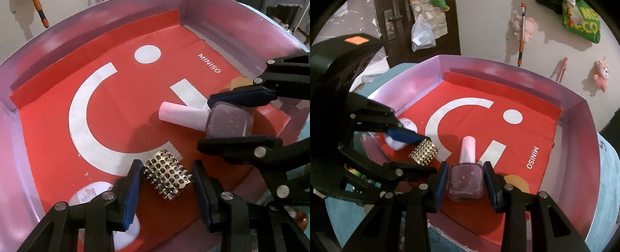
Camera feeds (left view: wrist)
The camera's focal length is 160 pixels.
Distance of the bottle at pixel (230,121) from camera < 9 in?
yes

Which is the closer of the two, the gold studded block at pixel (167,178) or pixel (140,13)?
the gold studded block at pixel (167,178)

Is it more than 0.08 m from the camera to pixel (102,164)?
yes

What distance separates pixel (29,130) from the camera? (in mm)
147 mm

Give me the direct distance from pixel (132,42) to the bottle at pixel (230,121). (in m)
0.157 m

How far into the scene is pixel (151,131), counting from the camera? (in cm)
14.4 cm

